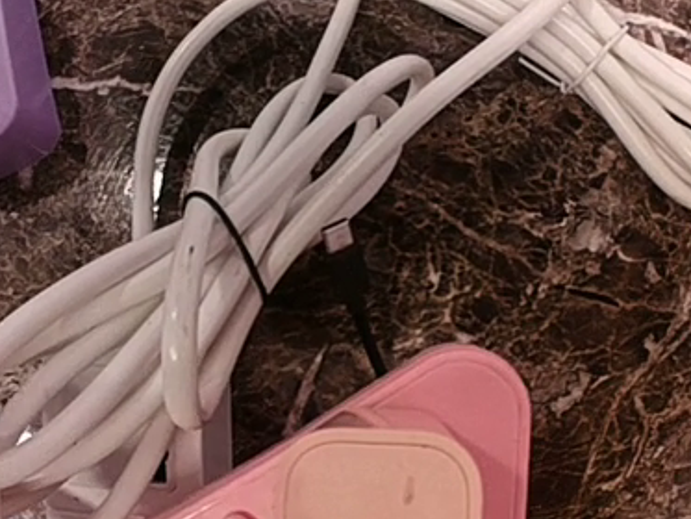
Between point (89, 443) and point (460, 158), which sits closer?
point (89, 443)

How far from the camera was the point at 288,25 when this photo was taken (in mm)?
210

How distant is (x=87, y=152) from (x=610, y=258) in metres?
0.18

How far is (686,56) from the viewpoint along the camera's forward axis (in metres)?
0.20

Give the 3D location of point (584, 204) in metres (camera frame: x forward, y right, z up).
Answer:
(0.191, 0.076, 0.017)

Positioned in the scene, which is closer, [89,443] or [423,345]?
[89,443]

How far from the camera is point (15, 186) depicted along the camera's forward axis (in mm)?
208

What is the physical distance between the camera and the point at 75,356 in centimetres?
13.4

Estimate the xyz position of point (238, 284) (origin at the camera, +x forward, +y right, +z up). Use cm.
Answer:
(15.0, -2.6, -0.6)

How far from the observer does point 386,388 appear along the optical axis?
0.12 meters

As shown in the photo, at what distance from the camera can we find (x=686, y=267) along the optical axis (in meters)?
0.18

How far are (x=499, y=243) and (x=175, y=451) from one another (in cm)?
11.2

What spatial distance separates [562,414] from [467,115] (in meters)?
0.10

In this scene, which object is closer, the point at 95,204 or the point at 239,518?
the point at 239,518

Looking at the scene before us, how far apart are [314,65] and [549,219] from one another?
87 mm

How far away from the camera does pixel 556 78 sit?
18.5 cm

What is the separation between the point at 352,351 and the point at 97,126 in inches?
4.63

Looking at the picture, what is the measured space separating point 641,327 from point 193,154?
0.507ft

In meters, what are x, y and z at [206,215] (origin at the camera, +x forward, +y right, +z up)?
(0.143, -0.032, 0.010)

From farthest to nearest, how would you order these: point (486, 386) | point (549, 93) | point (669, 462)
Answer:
point (549, 93), point (669, 462), point (486, 386)

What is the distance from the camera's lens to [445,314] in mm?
189

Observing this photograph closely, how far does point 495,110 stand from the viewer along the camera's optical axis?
7.83 inches

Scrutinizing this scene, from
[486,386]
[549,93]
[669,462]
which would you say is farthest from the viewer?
[549,93]
